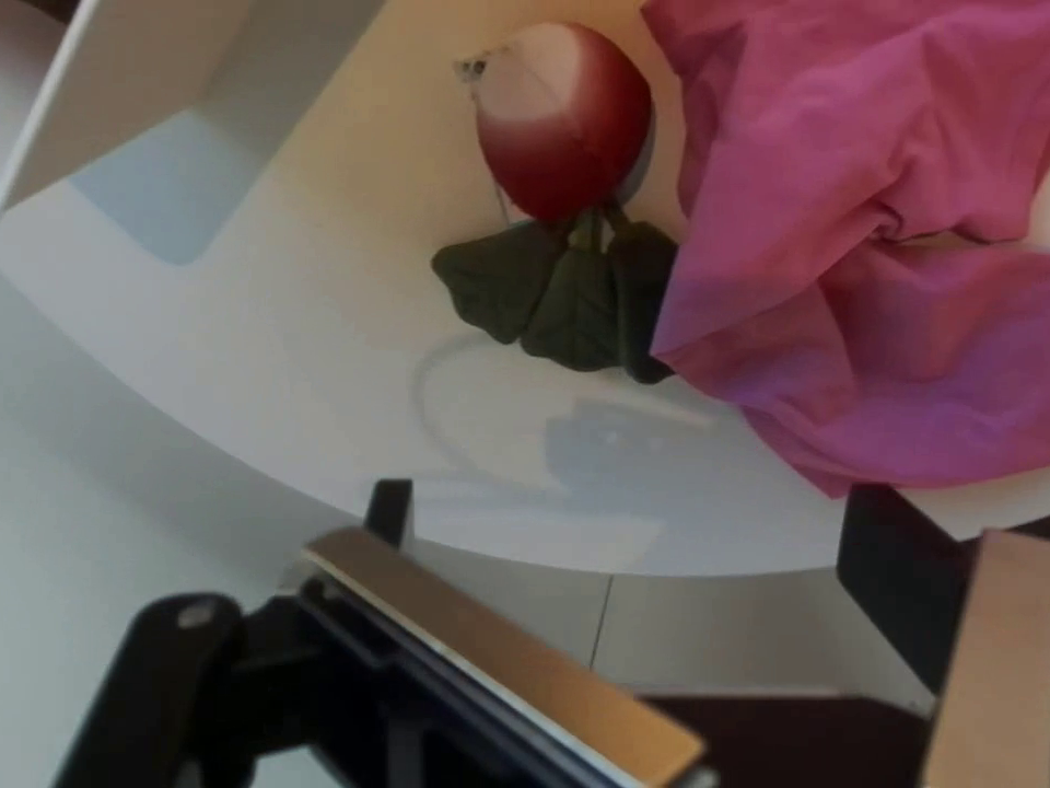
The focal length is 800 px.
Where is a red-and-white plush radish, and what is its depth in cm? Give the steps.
Position in the image: (557, 120)
Endpoints: (480, 148), (647, 84)
Size in pixels = sqrt((647 - 480)^2 + (148 - 84)^2) = 179 px
Actual size: about 8.4 cm
Depth = focal length * actual size / size in pixels = 800 * 8.4 / 179 = 37.5 cm
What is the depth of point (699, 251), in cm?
35.7
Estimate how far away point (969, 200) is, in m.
0.334
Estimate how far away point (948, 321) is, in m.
0.365
